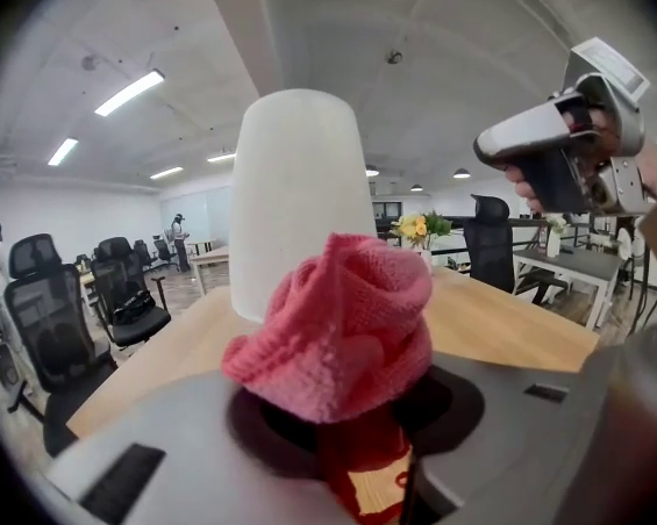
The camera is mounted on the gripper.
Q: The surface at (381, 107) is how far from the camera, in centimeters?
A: 273
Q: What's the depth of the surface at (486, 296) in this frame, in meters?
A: 0.46
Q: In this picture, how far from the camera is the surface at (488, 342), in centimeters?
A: 28
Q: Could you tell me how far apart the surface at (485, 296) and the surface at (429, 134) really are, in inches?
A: 197
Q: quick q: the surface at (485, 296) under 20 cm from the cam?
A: No.
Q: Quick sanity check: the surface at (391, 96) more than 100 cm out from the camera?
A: Yes.
